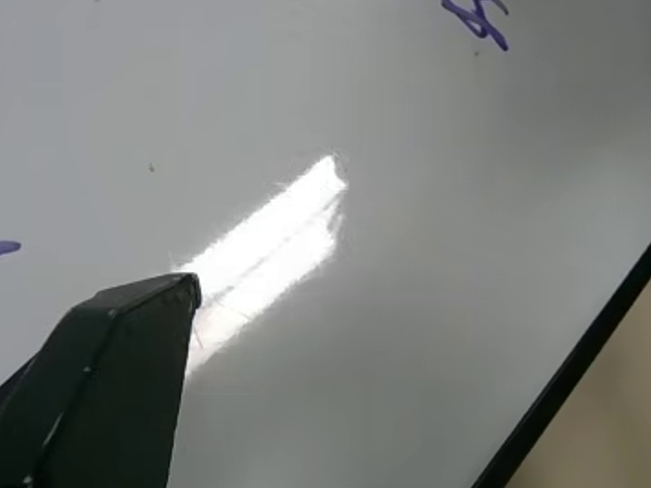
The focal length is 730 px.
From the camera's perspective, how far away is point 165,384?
9.2 cm

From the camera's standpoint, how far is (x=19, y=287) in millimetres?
132

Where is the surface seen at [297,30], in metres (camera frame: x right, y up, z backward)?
(-0.006, 0.049, -0.166)

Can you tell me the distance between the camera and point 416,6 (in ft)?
0.581

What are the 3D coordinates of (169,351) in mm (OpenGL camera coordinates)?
(-20, -14, -94)

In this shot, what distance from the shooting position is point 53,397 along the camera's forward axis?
68 millimetres

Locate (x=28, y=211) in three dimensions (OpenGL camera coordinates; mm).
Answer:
(-54, 6, -137)

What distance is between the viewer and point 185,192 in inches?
5.72

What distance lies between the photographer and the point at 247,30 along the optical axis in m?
0.163

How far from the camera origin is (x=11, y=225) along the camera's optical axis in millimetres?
135

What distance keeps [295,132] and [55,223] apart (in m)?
0.051

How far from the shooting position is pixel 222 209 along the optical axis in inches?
5.75

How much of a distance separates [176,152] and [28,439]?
0.297 feet

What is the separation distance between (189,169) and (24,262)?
0.115 ft

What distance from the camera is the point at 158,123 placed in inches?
5.88

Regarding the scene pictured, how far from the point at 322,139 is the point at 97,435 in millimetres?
97

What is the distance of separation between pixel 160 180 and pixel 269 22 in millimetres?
47

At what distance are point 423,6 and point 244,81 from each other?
0.052 m
